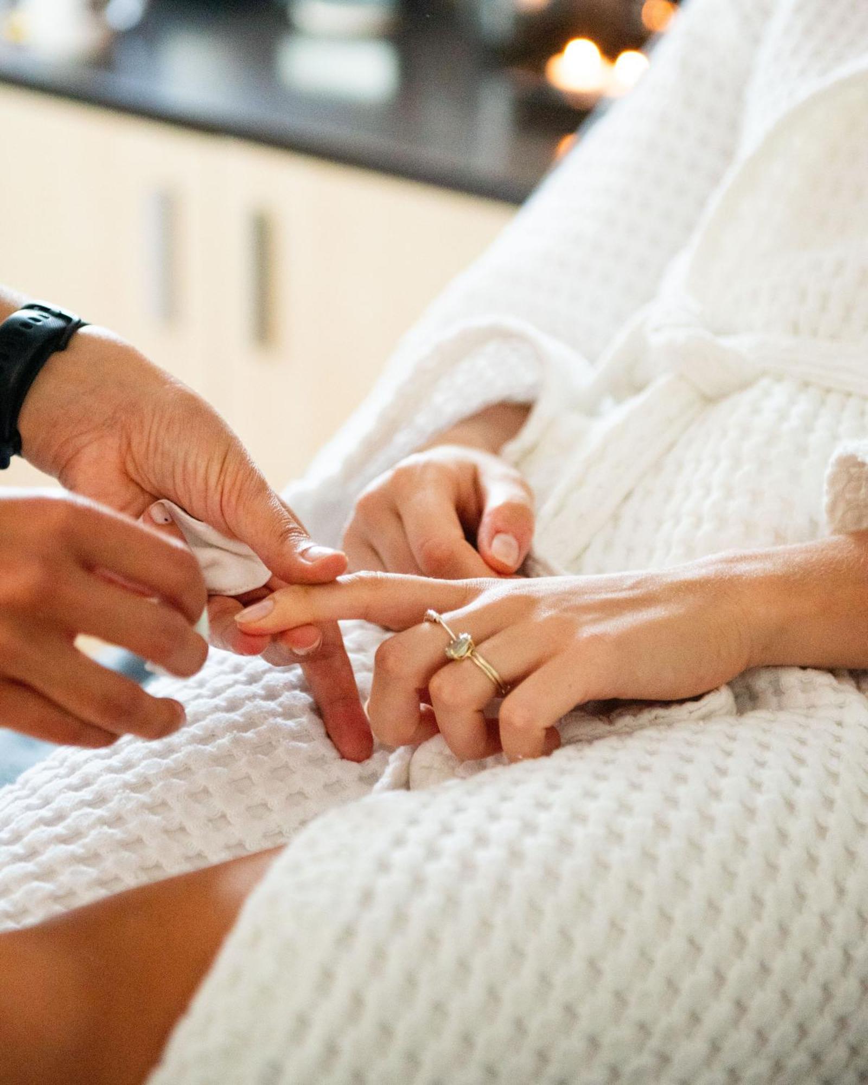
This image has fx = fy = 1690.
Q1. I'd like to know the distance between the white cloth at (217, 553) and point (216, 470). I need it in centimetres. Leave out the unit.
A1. 3.1

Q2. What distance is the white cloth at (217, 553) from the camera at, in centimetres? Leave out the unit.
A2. 51.8

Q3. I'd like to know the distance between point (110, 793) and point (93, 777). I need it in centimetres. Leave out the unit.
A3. 1.2

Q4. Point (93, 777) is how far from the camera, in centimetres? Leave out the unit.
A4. 51.3

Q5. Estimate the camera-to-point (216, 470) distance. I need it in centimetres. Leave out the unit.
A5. 53.4

